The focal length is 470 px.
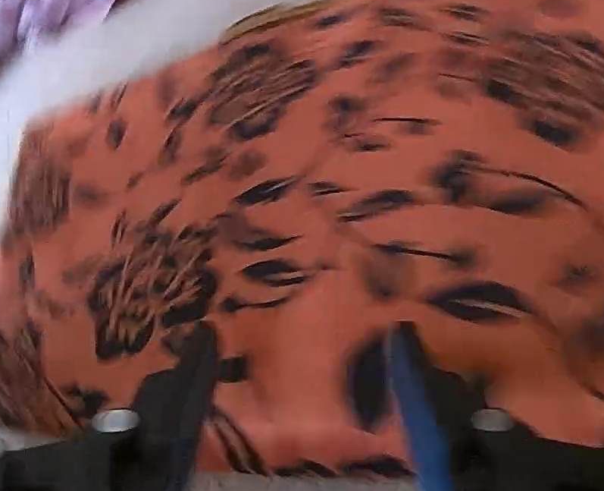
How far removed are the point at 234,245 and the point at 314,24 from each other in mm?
145

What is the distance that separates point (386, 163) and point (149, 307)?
108 millimetres

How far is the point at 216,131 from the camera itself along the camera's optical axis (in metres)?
0.230

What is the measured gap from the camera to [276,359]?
142 mm

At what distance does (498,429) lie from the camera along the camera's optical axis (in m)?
0.074

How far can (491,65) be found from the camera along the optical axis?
0.587 ft

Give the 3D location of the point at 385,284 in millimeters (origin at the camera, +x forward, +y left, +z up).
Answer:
(144, -26, -12)

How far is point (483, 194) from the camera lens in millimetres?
150

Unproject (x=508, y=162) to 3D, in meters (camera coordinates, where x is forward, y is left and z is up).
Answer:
(0.153, -0.073, 0.029)

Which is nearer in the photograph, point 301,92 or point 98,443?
point 98,443

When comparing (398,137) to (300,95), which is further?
(300,95)

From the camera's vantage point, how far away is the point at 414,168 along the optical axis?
16.7cm

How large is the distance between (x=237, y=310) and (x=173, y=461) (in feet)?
0.282

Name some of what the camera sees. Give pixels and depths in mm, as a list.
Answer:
- orange garment [427, 189]: 160 mm

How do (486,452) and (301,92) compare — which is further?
(301,92)

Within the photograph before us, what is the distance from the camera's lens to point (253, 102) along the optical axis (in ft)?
0.759

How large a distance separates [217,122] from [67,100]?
0.904 ft

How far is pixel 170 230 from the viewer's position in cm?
19.9
